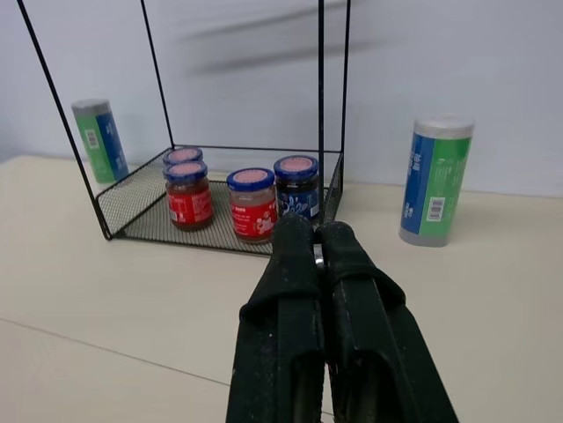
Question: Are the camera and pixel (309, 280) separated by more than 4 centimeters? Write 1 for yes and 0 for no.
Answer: 1

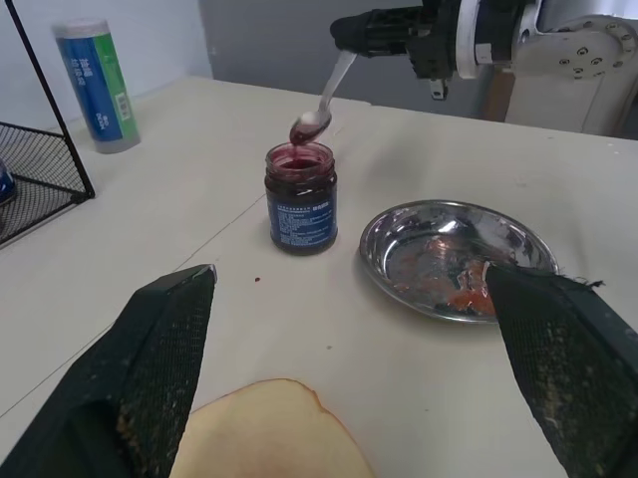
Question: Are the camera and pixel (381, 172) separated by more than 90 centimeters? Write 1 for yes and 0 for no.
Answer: 0

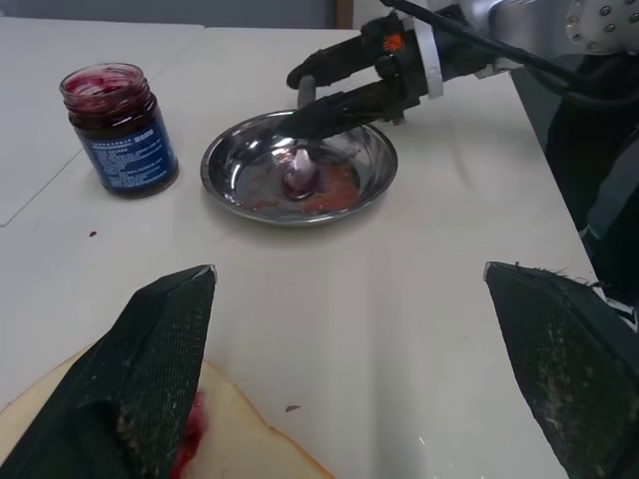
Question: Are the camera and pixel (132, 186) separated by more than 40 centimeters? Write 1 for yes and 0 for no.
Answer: 0

